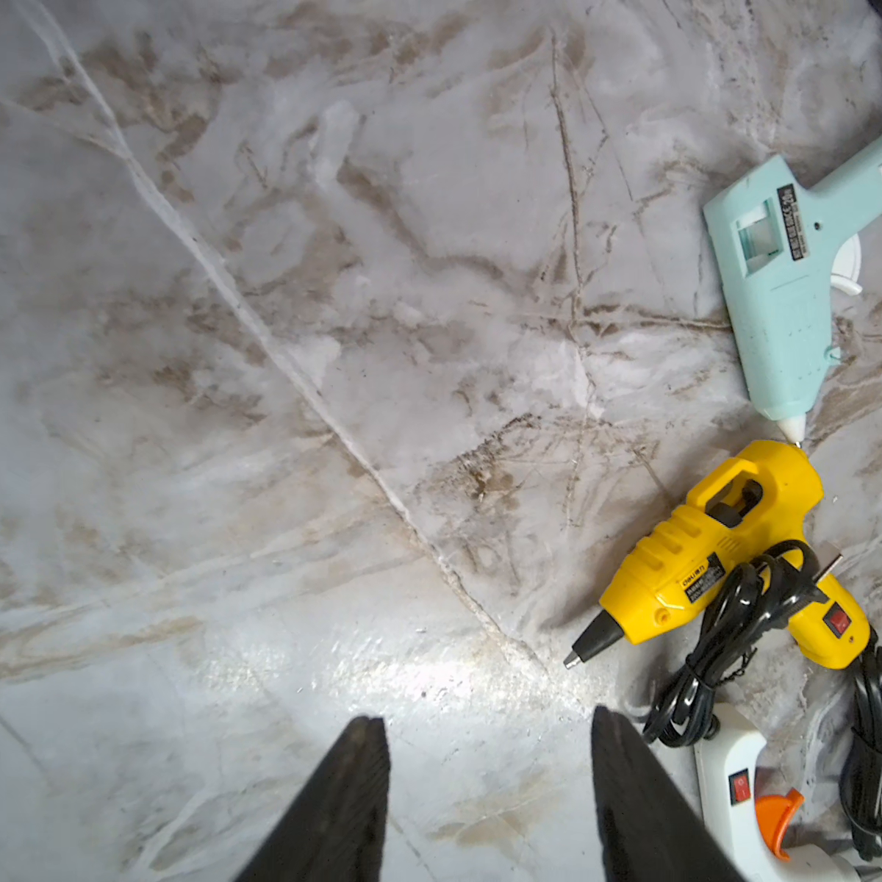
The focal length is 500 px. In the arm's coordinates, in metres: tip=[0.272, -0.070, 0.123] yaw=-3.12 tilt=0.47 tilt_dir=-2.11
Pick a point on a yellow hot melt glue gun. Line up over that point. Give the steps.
Yellow hot melt glue gun: at (747, 506)
Going straight down, the gripper lands at: (420, 568)
Offset right in the image ~ 0.141 m
Offset up in the image ~ 0.021 m
Image right, in the arm's axes = (cos(yaw), sin(yaw)) = (cos(-3.12), sin(-3.12)) = (-1.000, -0.022)
Image up, in the arm's axes = (-sin(yaw), cos(yaw)) = (0.022, -1.000)
Move = offset right * image right + offset up * image up = 0.141 * (-1.000, -0.022) + 0.021 * (0.022, -1.000) = (-0.141, -0.024) m
Target = tip + move = (0.272, -0.070) + (-0.141, -0.024) = (0.131, -0.094) m
Distance to move = sqrt((-0.141)**2 + (-0.024)**2) = 0.143 m
Lined up before moving (within 0.02 m)? 0.143 >= 0.02, so no
